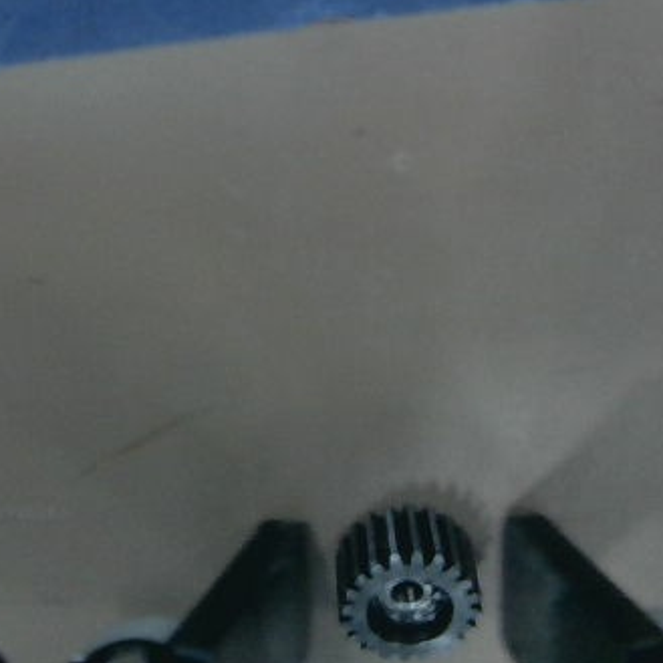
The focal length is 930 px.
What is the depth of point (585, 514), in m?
0.148
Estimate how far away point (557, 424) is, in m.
0.141
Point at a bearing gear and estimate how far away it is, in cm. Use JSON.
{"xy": [406, 563], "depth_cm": 13.8}
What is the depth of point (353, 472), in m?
0.144
